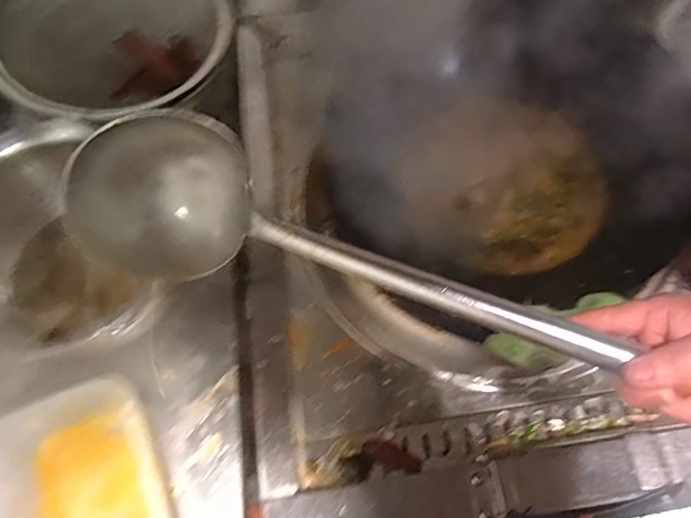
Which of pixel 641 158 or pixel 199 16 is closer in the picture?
pixel 641 158

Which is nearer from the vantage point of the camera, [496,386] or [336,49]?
[496,386]

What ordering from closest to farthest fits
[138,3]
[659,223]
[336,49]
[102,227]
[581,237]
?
[102,227] → [659,223] → [581,237] → [138,3] → [336,49]

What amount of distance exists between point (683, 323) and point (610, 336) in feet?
0.146

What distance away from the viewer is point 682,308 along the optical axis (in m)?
0.318

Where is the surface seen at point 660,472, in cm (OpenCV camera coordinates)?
(32.8, 22.2, 50.9)

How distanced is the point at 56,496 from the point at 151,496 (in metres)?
0.107

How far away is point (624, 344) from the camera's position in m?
0.328

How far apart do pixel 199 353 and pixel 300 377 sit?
122 mm

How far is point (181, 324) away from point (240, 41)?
45.1 centimetres

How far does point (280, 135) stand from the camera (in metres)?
0.889

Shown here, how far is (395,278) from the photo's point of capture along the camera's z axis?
0.366 m

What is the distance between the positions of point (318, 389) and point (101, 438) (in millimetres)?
240

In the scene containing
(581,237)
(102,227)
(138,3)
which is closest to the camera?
(102,227)

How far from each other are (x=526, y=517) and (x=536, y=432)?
0.399 ft

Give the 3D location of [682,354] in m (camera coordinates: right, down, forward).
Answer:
(0.204, 0.058, 0.297)

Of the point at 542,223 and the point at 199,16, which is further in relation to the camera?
the point at 199,16

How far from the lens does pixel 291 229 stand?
390 mm

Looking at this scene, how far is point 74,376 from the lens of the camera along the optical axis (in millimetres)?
741

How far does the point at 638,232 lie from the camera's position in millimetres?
575

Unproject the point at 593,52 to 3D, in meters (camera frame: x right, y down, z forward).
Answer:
(0.296, -0.244, 0.609)

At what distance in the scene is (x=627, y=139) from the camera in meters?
0.611

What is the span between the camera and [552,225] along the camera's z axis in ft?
2.103
